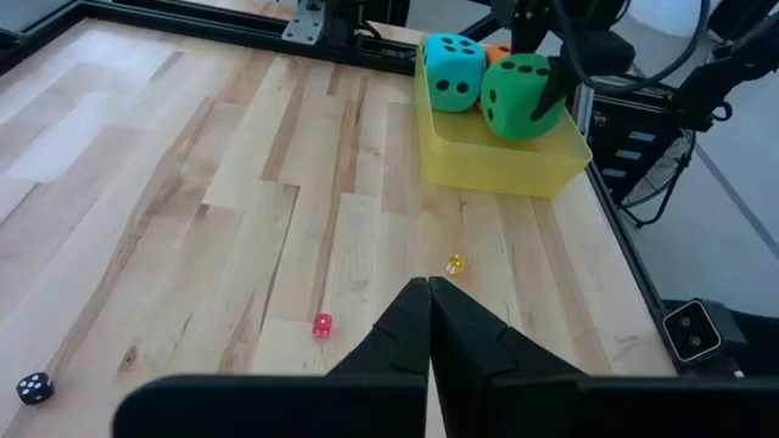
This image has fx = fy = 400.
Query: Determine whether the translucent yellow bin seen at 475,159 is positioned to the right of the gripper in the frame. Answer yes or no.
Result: Yes.
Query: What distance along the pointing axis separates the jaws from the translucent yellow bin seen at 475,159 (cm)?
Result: That'd be 32.7 cm.
